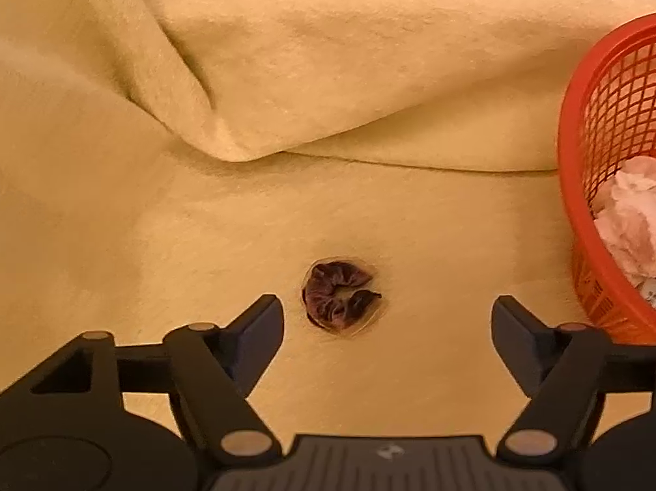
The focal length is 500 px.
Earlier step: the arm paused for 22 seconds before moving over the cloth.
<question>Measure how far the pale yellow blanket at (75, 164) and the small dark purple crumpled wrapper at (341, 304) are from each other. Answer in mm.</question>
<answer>196</answer>
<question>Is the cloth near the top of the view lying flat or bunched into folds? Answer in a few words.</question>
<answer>Bunched into folds</answer>
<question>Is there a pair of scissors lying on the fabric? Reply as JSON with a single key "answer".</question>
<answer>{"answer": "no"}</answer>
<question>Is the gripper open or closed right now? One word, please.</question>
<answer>Open</answer>
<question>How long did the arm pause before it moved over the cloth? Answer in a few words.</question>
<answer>22 seconds</answer>
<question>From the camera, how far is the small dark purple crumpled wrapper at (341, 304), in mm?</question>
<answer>317</answer>
